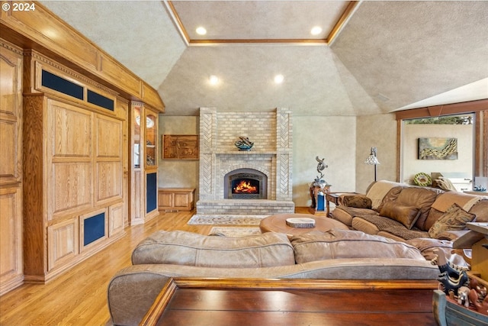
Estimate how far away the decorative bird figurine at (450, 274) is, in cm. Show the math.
Opposite edges: (431, 260), (466, 286)
Physical size ≈ 13.9 cm
Size in the image = √((466 - 431)² + (286 - 260)²) = 44 px
Focal length ≈ 220 px
Depth = focal length × physical size / size in the image = 220 × 13.9 / 44 = 69.5 cm
